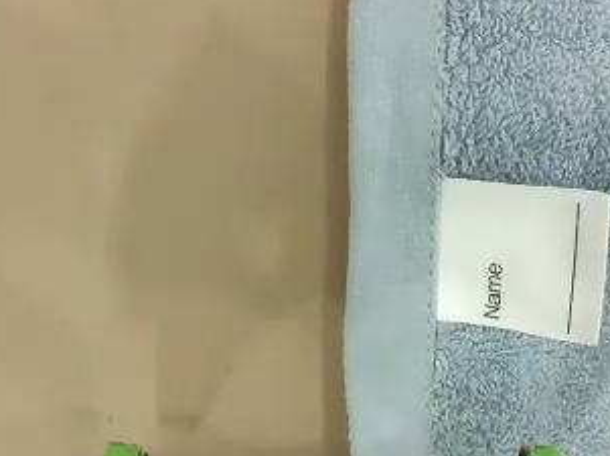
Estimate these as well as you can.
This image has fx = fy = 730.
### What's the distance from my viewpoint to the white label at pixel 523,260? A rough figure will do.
0.14 meters

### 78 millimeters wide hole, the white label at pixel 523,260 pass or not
yep

